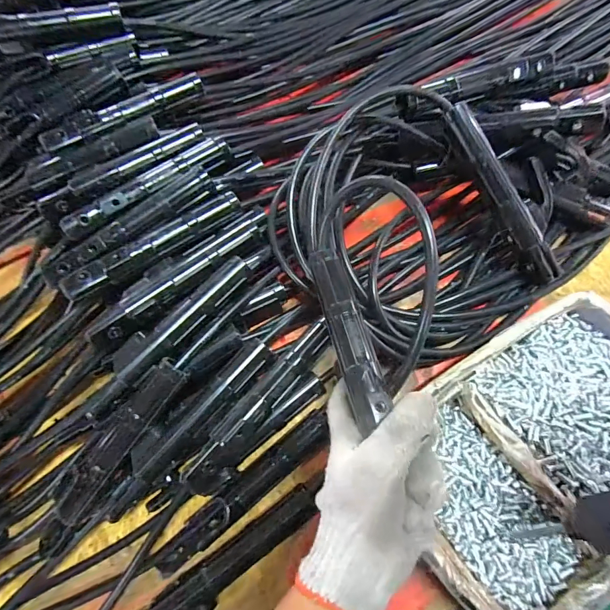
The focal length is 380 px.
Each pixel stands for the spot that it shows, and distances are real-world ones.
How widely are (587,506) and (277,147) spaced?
1.520 feet

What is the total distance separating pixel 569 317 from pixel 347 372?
0.232m

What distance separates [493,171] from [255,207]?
24.2 centimetres

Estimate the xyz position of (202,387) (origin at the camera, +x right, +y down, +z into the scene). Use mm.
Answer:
(-94, 75, 344)

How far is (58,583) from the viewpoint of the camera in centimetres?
32.9

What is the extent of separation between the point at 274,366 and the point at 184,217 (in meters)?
0.183

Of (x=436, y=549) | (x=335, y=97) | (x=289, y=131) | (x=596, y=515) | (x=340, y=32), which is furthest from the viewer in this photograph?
(x=340, y=32)

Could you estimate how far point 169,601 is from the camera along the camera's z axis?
30.2 centimetres

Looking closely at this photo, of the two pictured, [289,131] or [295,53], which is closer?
[289,131]

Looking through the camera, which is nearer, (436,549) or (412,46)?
(436,549)

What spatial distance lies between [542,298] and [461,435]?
18.8 centimetres

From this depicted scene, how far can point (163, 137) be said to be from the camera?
0.431 meters

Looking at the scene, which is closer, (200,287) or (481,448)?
(481,448)

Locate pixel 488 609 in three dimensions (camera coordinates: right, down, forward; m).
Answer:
(0.126, 0.210, 0.259)

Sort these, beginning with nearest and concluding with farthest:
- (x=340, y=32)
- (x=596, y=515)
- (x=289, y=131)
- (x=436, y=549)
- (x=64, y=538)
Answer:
(x=596, y=515) < (x=436, y=549) < (x=64, y=538) < (x=289, y=131) < (x=340, y=32)

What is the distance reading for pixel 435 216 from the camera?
1.532ft

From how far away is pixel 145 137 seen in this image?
0.428 metres

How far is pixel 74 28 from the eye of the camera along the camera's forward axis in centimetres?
47.2

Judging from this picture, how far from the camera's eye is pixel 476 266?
0.404 metres

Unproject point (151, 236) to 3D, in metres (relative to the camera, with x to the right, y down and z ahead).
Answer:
(-0.157, -0.069, 0.384)

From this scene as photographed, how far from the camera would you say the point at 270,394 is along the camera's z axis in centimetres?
33.9

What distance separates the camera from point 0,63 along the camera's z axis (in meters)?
0.472

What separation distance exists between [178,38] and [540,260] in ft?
1.832
